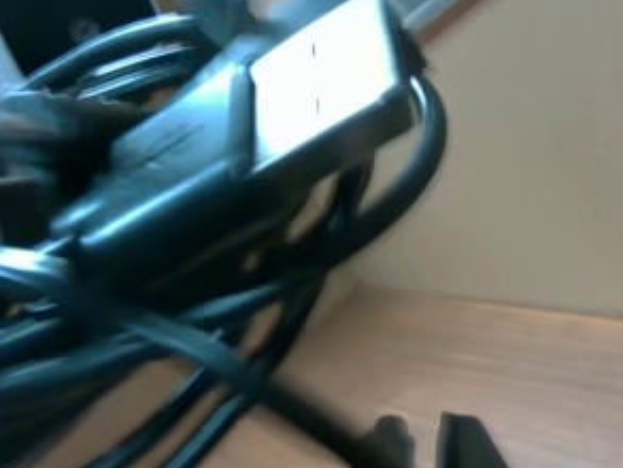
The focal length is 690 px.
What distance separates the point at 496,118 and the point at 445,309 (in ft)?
1.027

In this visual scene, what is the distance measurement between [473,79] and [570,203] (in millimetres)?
153

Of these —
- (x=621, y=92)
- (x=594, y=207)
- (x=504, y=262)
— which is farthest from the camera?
(x=504, y=262)

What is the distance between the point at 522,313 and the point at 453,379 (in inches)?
4.61

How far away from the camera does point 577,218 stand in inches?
25.16

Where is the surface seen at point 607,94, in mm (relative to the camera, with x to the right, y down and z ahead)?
(243, -115, 531)

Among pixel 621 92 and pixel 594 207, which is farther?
pixel 594 207

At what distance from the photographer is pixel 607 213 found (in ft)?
1.983

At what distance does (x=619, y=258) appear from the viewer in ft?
2.042

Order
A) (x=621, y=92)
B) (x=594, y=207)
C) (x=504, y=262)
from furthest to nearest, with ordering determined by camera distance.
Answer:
(x=504, y=262) → (x=594, y=207) → (x=621, y=92)

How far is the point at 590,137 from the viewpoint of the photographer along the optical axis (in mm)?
571

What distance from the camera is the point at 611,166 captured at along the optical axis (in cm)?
56.9

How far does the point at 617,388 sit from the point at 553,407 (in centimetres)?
6.0

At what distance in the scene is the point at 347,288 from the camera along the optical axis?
109.8 centimetres

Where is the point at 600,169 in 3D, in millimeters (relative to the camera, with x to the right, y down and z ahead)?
(257, -57, 580)

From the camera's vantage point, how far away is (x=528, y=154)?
25.37 inches

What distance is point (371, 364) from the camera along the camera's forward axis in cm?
85.7

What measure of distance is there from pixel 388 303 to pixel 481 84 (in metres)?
0.426

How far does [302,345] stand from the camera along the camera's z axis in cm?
101.9

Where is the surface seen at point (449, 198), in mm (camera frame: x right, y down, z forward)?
(161, -41, 787)

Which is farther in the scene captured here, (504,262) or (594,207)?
(504,262)

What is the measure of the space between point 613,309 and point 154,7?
594 millimetres
